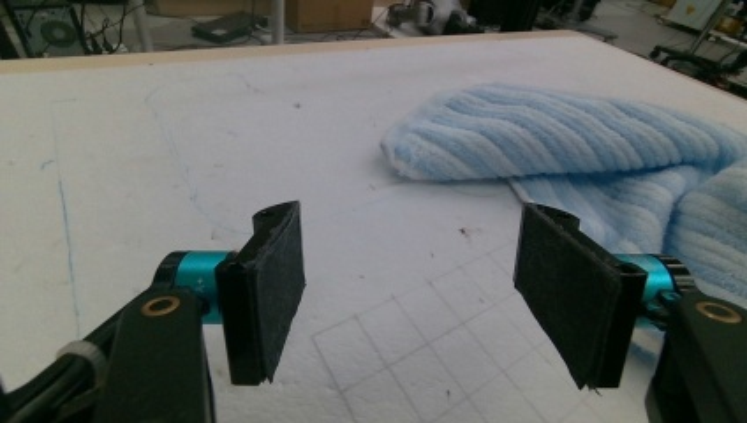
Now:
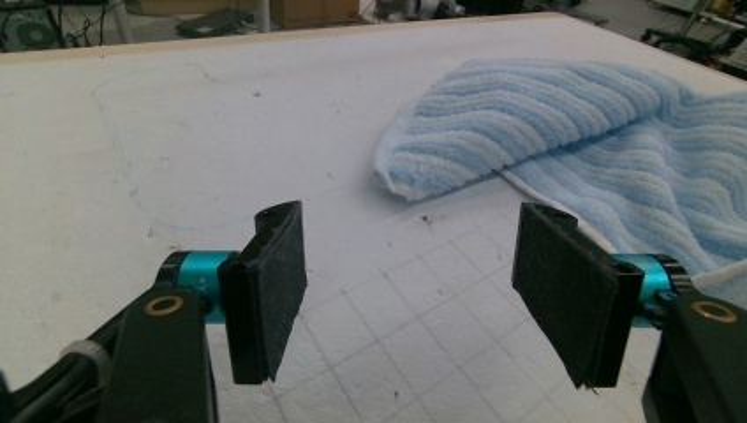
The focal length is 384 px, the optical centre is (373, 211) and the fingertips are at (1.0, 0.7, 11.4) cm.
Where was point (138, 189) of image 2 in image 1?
[197, 194]
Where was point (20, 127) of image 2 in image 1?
[84, 131]
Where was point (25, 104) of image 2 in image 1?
[85, 109]
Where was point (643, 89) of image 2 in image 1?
[660, 114]
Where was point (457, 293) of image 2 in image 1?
[495, 302]
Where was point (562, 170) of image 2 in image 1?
[578, 198]
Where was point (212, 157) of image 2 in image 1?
[262, 166]
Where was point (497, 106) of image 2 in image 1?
[513, 118]
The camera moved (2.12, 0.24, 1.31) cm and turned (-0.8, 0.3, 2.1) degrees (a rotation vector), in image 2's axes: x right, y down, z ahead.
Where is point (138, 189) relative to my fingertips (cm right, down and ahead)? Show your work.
In image 1: (197, 194)
Lens distortion: small
Corrected for the turn = (197, 194) rotated by (0.8, -0.3, -2.1) degrees = (194, 195)
Parallax in x = 194 − 138 = 56 px
Pixels from centre = 194 − 373 = -179 px
Depth = (focal length × move right − pixels from centre × move ahead) / parallax = (384 × 2.12 − (-179) × 1.31) / 56 = (814.08 − (-234.49)) / 56 = 1048.57 / 56 = 18.7 cm
Right of the camera = (x − centre x) × depth / focal length = (138 − 373) × 18.7 / 384 = -11.4 cm
Down from the camera = (y − centre y) × depth / focal length = (189 − 211) × 18.7 / 384 = -1.1 cm
From the fingertips = (right, down, depth) − fingertips = (-11.4, -1.1, 18.7) − (1.0, 0.7, 11.4) = (-12.4, -1.8, 7.3) cm
If I closed now, would that point be between the fingertips? no
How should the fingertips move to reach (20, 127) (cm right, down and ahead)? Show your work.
In image 1: (84, 131)
Lens distortion: small
Corrected for the turn = (84, 131) rotated by (0.8, -0.3, -2.1) degrees = (77, 136)
Parallax in x = 77 − 20 = 57 px
Pixels from centre = 77 − 373 = -296 px
Depth = (focal length × move right − pixels from centre × move ahead) / parallax = (384 × 2.12 − (-296) × 1.31) / 57 = (814.08 − (-387.76)) / 57 = 1201.84 / 57 = 21.1 cm
Right of the camera ≈ -19.6 cm
Down from the camera ≈ -4.7 cm
From the fingertips = (right, down, depth) − fingertips = (-19.6, -4.7, 21.1) − (1.0, 0.7, 11.4) = (-20.6, -5.4, 9.7) cm
If I closed now, would that point be between the fingertips? no
